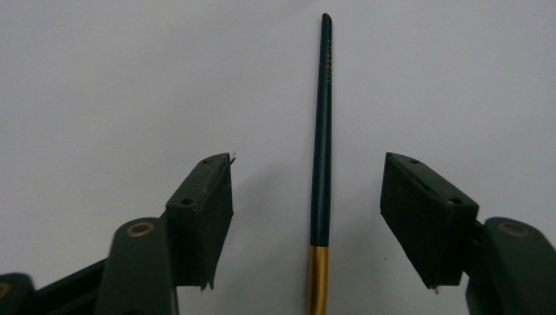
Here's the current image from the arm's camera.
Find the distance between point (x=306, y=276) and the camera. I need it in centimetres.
Approx. 11.9 cm.
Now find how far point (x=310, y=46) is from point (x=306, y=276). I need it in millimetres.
Approx. 108 mm.
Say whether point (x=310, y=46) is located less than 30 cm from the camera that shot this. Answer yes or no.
Yes.
